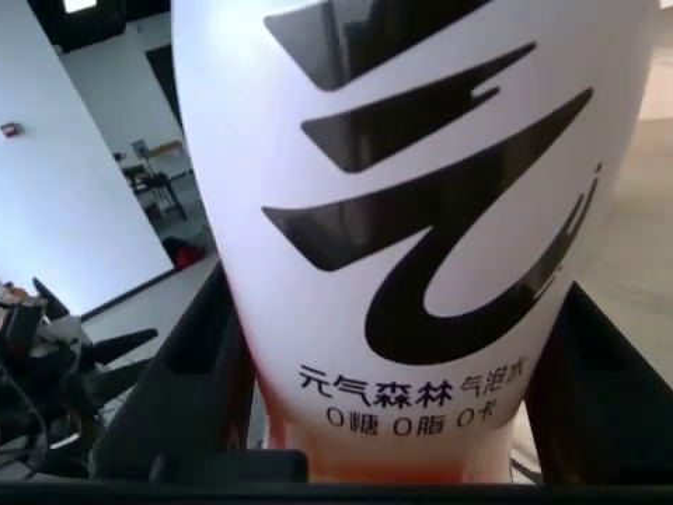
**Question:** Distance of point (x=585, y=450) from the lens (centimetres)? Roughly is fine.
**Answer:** The distance from the camera to point (x=585, y=450) comes out to 7 cm.

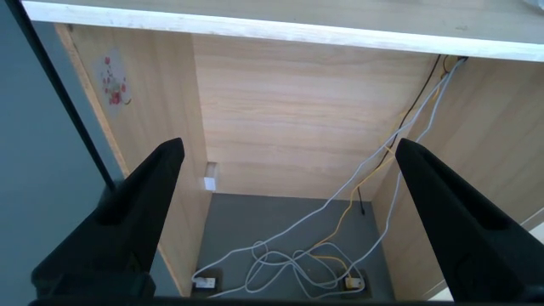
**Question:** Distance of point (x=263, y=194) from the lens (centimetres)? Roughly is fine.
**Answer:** The distance from the camera to point (x=263, y=194) comes out to 127 cm.

